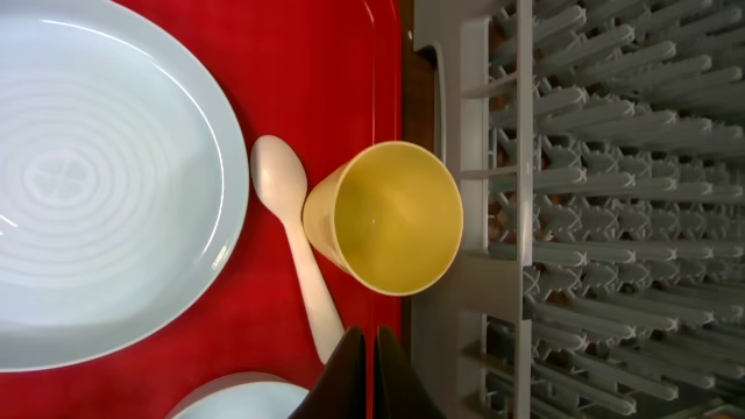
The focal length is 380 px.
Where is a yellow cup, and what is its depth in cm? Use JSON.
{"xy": [384, 207], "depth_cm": 25.4}
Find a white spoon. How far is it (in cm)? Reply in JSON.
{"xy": [277, 172], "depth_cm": 23.4}
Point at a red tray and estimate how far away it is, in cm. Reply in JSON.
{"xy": [300, 56], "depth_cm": 25.3}
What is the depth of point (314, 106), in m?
0.256
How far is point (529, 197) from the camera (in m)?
0.205
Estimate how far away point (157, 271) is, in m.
0.211
